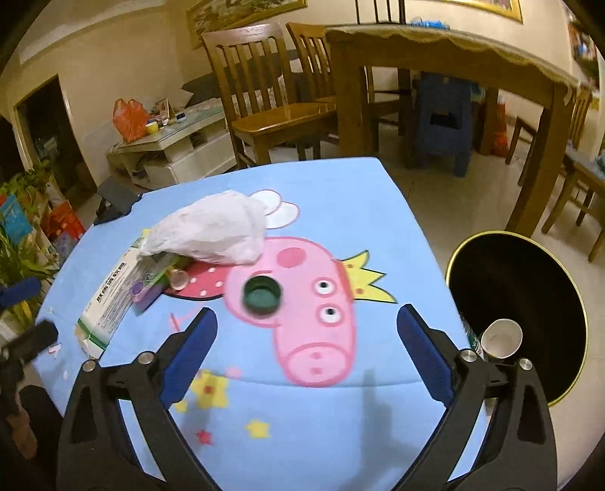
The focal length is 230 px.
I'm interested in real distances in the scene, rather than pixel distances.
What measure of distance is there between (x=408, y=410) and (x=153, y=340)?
21.1cm

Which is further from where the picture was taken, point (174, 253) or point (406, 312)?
point (174, 253)

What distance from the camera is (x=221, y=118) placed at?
1281 millimetres

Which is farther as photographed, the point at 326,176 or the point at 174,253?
the point at 326,176

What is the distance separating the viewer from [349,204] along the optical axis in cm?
27.6

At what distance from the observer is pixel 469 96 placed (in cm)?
82.7

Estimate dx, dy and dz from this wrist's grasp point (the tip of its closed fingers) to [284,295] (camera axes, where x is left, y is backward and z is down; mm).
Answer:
(20, -63, 7)

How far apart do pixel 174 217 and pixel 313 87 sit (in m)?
1.21

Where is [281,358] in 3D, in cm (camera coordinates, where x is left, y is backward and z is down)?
(1.7, -14.8, 8.1)

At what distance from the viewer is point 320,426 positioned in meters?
0.11

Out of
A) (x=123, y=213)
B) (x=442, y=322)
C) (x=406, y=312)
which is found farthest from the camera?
(x=123, y=213)

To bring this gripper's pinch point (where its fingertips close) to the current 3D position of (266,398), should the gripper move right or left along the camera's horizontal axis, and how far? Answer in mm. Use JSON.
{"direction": "left", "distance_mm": 27}

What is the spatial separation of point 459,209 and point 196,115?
5.631 feet

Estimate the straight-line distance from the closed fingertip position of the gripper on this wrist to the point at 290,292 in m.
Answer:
0.07

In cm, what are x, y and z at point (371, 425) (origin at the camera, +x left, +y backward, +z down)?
(-3.9, -10.4, 10.9)

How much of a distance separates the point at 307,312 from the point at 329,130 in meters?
0.83

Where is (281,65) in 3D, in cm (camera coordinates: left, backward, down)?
(12.9, -93.8, -92.0)

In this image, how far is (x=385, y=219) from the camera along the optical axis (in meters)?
0.25

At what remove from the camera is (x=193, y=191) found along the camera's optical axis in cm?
36.7

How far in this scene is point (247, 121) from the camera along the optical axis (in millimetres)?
876

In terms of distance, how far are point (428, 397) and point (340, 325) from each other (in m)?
0.09

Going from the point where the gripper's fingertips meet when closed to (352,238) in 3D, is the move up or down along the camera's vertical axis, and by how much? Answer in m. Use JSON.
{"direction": "up", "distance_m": 0.041}

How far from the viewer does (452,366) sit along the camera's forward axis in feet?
0.20

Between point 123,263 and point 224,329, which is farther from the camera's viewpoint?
point 123,263

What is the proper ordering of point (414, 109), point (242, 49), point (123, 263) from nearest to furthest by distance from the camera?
point (123, 263) → point (242, 49) → point (414, 109)

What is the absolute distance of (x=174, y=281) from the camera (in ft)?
0.67

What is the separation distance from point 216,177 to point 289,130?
0.47m
